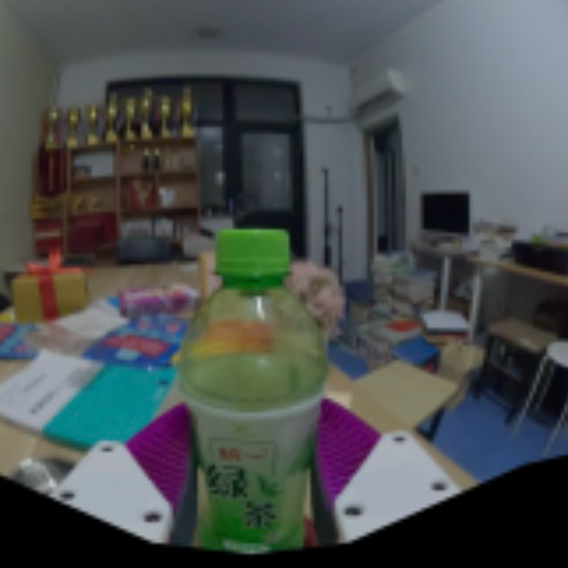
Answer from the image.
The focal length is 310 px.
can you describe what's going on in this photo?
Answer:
a gripper with purple ribbed fingers is around a plastic drink bottle above a messy wooden table with papers and a gift box on it. behind it is a cluttered room with a shelf topped by gold trophies, piles of books and a computer screen on a desk.
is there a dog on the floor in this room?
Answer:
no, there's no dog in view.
Estimate how far from the lens the teal folder at (111,403) is. Use inches. A rough figure will do. Don't use digits.
Answer:
Twelve inches
How much distance separates the camera from the point at (44,418)? Use inches. A rough figure will do. Don't use digits.
Answer:
Ten inches
Need depth of the monitor at (446,216) from the camera. Use inches. A rough figure will do. Don't use digits.
Answer:
Ninety-one inches
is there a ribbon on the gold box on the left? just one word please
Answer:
yes
distance from the cluttered table at (68,375) to the green tea bottle at (252,393)? Use inches. A rough figure will do. Don't use digits.
Answer:
Sixteen inches
